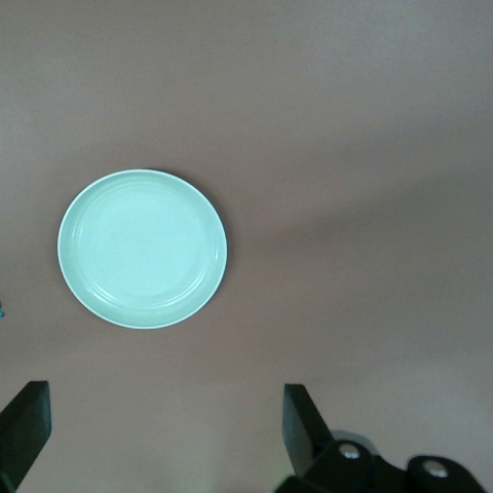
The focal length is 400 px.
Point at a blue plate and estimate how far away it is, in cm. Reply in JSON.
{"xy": [143, 238], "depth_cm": 48.3}
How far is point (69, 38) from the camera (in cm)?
41.6
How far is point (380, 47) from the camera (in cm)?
42.9
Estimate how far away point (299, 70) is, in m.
0.433
